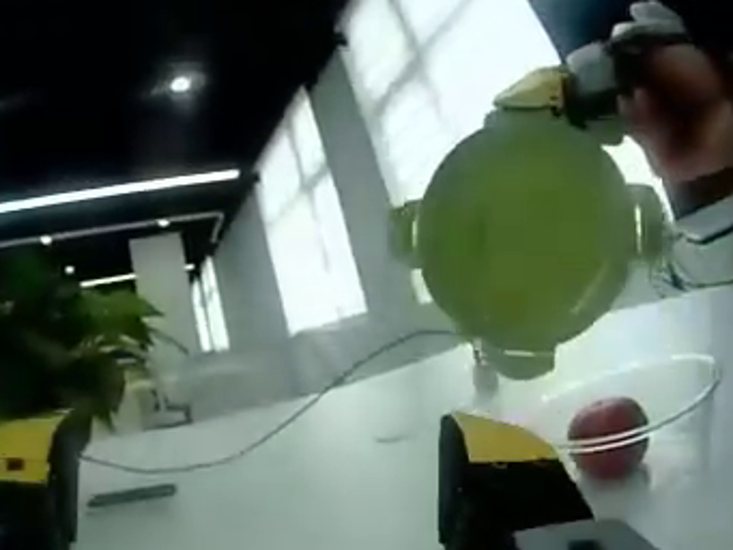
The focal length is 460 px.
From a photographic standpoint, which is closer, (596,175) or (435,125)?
(596,175)

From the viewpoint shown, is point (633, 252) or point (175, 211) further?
point (175, 211)

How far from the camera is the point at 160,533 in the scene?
36.3 centimetres

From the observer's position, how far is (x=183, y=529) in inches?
14.78

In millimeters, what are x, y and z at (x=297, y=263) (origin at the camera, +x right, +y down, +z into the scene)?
(-615, -107, 4041)

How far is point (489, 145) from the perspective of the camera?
31.0cm

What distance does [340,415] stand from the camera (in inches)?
32.91

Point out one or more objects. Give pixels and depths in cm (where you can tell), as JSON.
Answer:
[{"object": "green lid", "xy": [523, 226], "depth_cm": 30.1}, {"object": "clear container", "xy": [609, 411]}]

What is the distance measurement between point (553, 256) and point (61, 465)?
0.977ft

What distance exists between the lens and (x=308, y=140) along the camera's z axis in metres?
3.445

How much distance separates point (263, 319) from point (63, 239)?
99.75 inches

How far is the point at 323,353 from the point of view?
12.181ft

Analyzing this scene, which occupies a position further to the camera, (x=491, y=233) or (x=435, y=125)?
(x=435, y=125)

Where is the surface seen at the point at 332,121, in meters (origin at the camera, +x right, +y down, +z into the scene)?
(-0.216, -1.063, 3.026)

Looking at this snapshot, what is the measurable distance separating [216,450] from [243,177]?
4.271 metres

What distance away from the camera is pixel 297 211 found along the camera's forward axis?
12.687 ft

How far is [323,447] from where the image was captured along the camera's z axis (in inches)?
24.81

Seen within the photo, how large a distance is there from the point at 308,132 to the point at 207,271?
3.387 m
